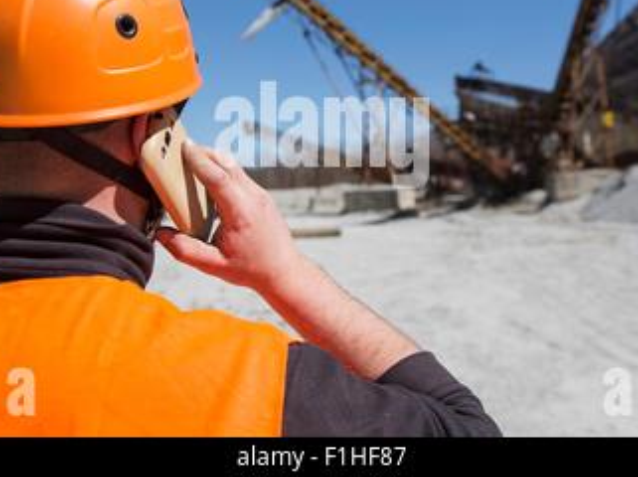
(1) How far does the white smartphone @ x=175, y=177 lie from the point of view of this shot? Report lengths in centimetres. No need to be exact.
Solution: Approx. 73 centimetres
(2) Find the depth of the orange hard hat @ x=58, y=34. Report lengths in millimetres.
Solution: Approx. 718 millimetres
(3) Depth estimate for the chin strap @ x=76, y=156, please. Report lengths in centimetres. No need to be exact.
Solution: Approx. 70 centimetres
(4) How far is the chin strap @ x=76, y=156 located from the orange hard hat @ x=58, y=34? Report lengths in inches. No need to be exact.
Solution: Approx. 4 inches
